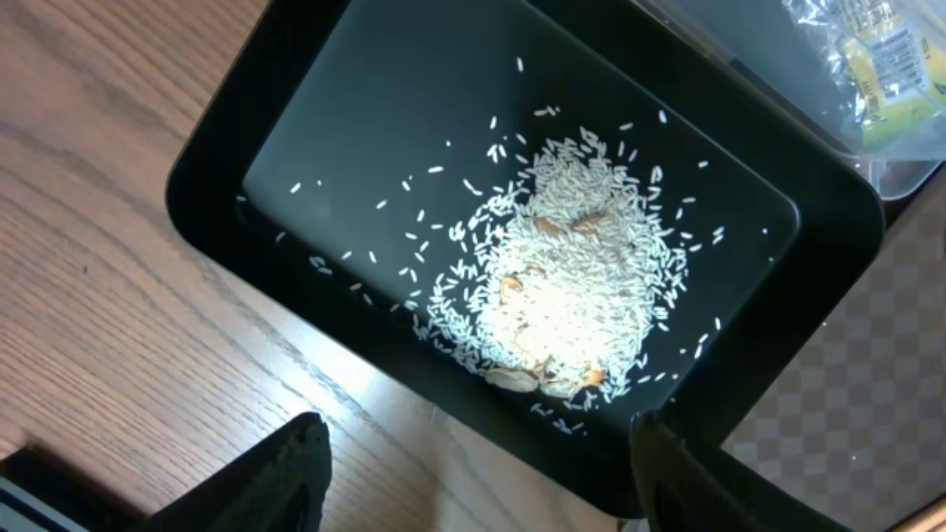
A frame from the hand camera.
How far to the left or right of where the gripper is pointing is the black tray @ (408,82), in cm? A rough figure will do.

Left by 3 centimetres

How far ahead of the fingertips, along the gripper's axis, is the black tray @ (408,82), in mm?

Roughly 179 millimetres

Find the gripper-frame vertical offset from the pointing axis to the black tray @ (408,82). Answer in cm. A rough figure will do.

Up by 5 centimetres

